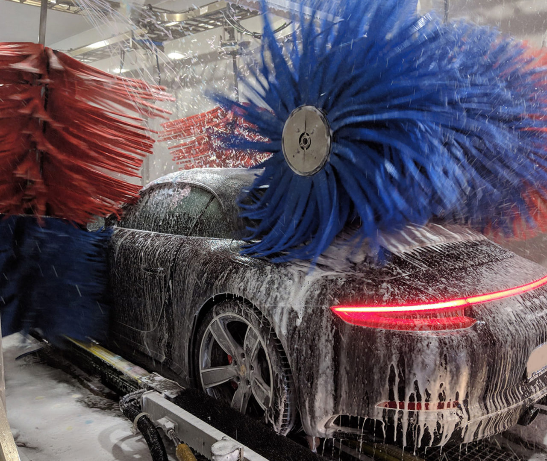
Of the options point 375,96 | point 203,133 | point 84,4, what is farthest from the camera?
point 203,133

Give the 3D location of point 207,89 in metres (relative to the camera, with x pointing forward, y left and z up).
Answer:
(2.50, 0.35, 0.74)

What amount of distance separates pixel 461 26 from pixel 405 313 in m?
1.38

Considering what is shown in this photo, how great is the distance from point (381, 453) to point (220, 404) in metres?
0.77

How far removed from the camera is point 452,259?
6.57 ft

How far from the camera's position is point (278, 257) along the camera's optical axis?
84.6 inches

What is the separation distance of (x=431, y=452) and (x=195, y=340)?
4.17 feet

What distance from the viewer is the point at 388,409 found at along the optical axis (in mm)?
1725

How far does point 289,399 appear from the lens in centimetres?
195

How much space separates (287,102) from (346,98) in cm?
34

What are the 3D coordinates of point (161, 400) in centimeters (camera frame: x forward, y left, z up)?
(222, 53, -80)

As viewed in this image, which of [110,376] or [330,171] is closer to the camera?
[330,171]

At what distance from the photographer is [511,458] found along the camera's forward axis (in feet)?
7.47

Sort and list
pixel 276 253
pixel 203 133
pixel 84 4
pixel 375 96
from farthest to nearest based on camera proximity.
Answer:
pixel 203 133
pixel 84 4
pixel 276 253
pixel 375 96

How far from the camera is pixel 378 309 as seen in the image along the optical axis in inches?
68.7

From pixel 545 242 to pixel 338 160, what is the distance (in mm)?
3420

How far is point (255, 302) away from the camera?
206 centimetres

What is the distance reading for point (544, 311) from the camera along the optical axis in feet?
6.47

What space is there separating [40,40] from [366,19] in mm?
1941

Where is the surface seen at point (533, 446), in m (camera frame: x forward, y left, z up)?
(2.38, -1.30, -1.08)

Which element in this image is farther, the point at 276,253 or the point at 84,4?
the point at 84,4

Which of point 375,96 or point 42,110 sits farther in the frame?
point 42,110

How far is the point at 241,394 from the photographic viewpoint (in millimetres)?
2232
